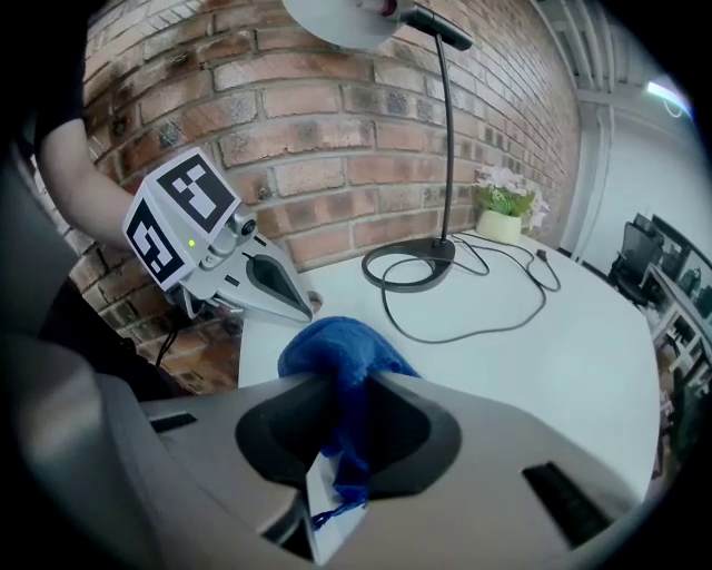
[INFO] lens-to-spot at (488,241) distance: 37.7 cm
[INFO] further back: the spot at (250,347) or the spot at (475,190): The spot at (475,190)
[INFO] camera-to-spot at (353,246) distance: 33.3 cm
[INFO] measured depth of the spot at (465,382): 12.8 cm
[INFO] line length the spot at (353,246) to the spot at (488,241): 37.2 cm
